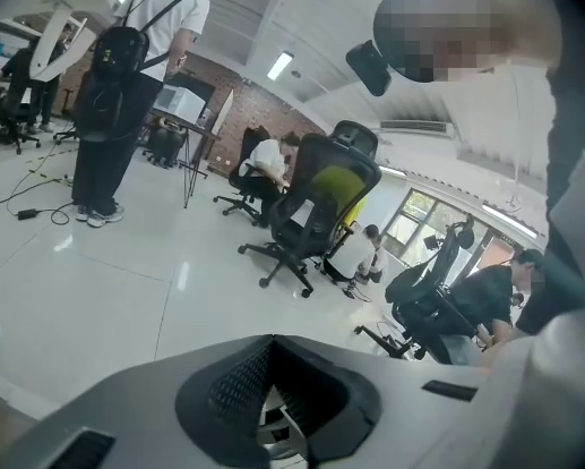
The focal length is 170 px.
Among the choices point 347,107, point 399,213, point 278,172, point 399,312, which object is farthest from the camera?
point 399,213

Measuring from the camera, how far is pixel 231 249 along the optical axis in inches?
51.94

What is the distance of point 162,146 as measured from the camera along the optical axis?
2.207 meters

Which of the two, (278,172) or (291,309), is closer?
(291,309)

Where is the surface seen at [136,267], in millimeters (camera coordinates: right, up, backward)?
(-771, -157, -638)

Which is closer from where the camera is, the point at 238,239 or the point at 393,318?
the point at 238,239

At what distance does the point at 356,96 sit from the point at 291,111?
176.8cm

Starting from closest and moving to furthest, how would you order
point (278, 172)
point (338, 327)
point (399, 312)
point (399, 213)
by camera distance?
point (399, 312) → point (338, 327) → point (278, 172) → point (399, 213)

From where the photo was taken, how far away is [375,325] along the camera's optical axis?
4.991 feet

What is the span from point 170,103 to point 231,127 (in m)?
3.089

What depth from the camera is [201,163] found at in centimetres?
348.2

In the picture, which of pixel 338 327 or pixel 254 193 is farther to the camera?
pixel 254 193

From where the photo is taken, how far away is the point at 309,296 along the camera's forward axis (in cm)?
130.1

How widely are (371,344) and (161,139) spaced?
12.725ft

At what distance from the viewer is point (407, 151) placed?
12.000ft

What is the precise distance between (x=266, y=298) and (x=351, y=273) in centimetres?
126.3

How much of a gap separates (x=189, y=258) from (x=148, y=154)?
9.199 feet

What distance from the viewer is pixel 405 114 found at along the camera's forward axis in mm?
2569

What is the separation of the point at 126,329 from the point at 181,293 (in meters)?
0.310

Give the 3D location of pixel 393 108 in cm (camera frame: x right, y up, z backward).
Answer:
(191.1, 235.2, -260.7)

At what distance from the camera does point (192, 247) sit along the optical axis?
41.64 inches

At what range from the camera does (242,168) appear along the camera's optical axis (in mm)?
1829

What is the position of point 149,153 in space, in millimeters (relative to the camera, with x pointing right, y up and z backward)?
(-2436, 1474, -2258)
